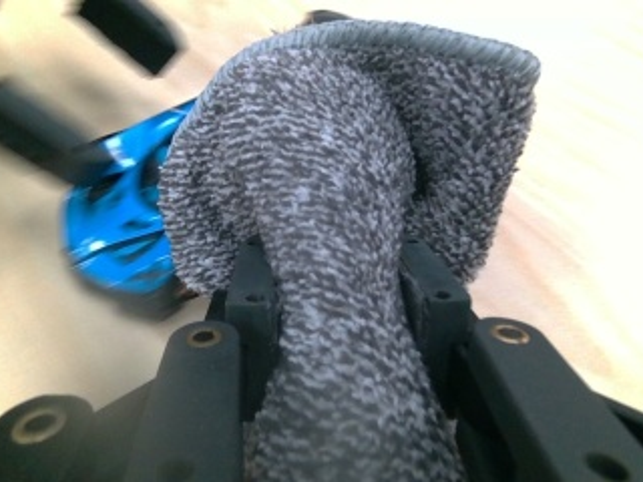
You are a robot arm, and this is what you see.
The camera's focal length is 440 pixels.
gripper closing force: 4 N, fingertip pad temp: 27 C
### Looking at this photo, is the cloth seen at column 348, row 231 farther from the camera than the point seen at column 115, row 219?
no

### Where along the depth axis is pixel column 127, row 195, counting from the camera? Roughly is fine.
~15 centimetres

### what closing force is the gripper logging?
The gripper's closing force is 4 N.

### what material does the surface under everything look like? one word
Wood

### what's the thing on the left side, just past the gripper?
a shiny blue and black object

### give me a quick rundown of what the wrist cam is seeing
Black gripper fingers are holding a fuzzy grey item with a stitched edge, which fills the middle of the view. To its left is a blurry, shiny blue object with black parts. They're over a pale, light-coloured surface.

